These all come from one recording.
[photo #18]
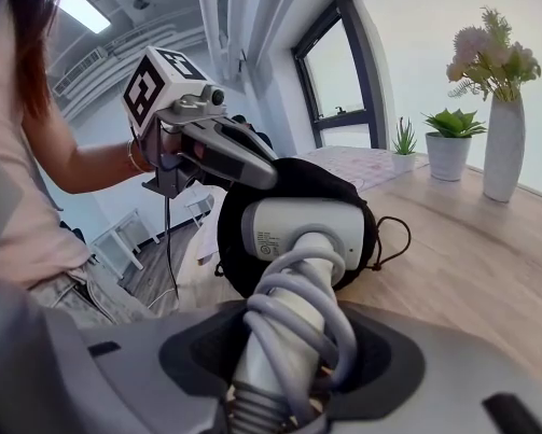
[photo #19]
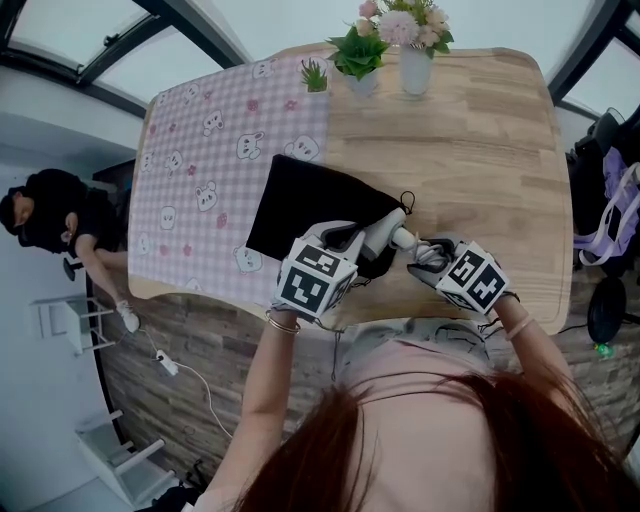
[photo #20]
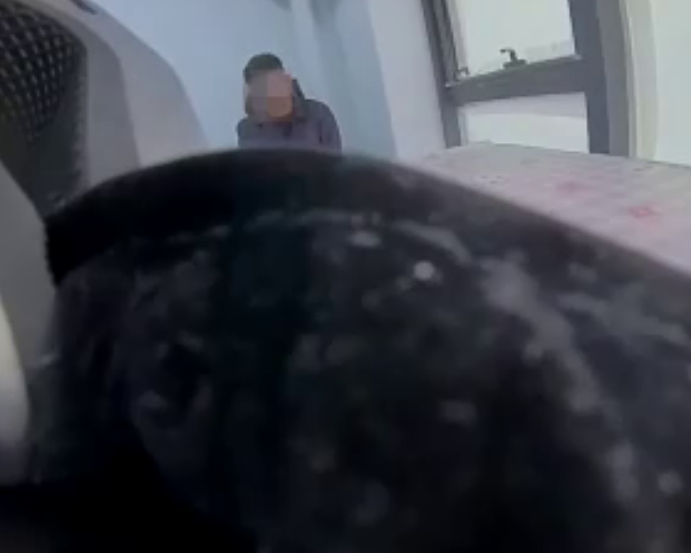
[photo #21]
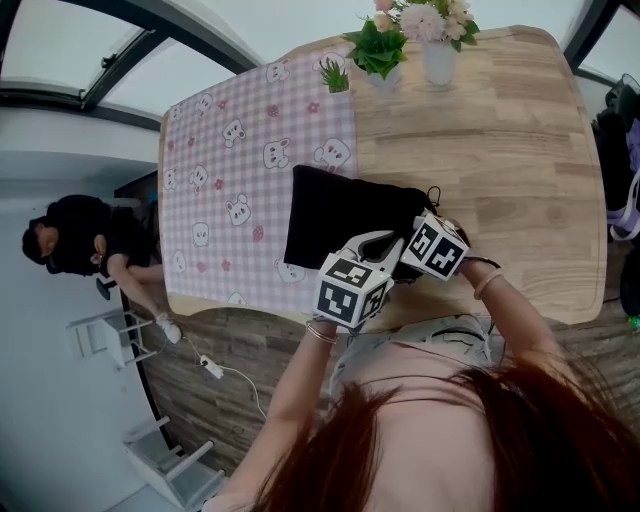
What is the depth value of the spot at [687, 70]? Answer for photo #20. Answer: 0.597 m
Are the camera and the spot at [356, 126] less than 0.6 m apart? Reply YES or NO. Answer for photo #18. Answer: NO
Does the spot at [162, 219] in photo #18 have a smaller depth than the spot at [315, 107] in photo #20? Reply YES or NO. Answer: NO
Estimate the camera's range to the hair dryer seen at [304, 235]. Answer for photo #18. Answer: 0.120 m
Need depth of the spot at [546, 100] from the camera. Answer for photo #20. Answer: 1.061 m
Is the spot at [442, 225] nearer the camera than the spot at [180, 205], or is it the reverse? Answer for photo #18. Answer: The spot at [442, 225]
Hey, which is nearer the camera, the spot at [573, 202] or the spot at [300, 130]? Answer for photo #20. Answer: The spot at [573, 202]
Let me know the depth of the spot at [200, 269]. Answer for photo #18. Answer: 0.286 m
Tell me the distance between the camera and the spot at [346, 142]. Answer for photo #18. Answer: 1.339 m
